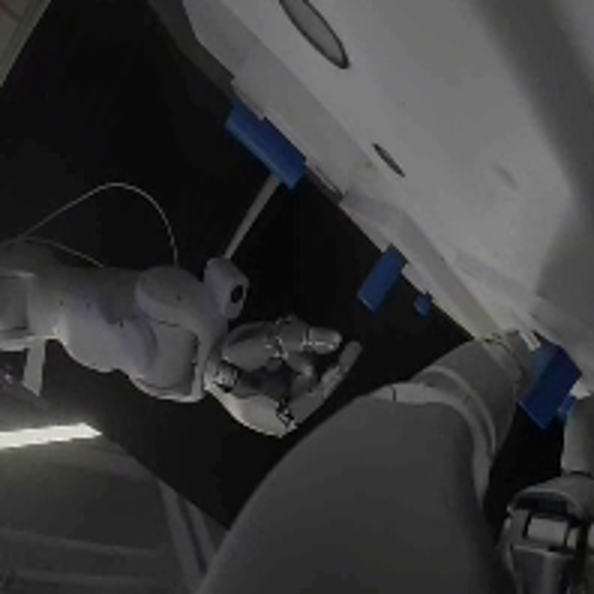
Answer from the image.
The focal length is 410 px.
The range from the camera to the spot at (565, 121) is 46 mm.
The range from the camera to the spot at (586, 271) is 61 mm.
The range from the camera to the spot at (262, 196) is 1146 mm.
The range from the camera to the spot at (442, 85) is 63 mm.
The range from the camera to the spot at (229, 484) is 1364 mm.
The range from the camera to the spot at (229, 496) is 1373 mm.
